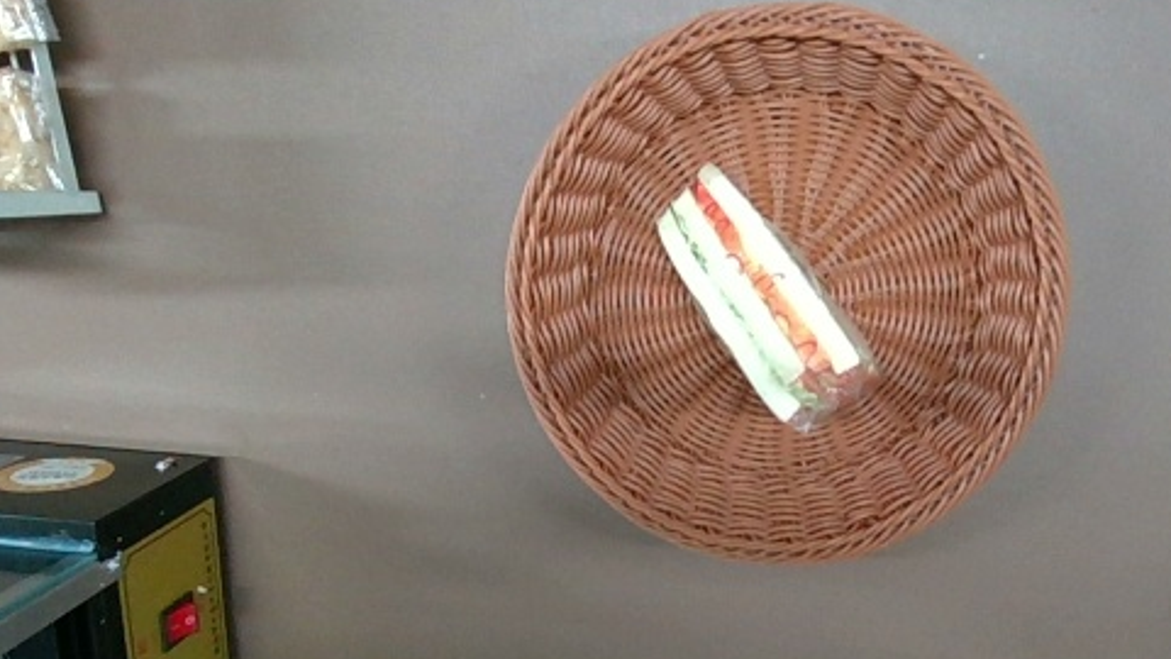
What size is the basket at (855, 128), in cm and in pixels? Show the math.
Physical span ≈ 28.9 cm
Edges: (508, 283), (1067, 283)
Span in pixels = 1067 - 508 = 559 px
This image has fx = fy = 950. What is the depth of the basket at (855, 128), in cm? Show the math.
Depth = focal length * physical span / span in pixels = 950 * 28.9 / 559 = 49.1 cm
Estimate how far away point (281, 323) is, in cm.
57.1
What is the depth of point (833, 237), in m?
0.516
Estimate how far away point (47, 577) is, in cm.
47.2
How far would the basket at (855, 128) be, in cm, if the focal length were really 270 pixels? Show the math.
Depth = focal length * physical span / span in pixels = 270 * 28.9 / 559 = 14.0 cm
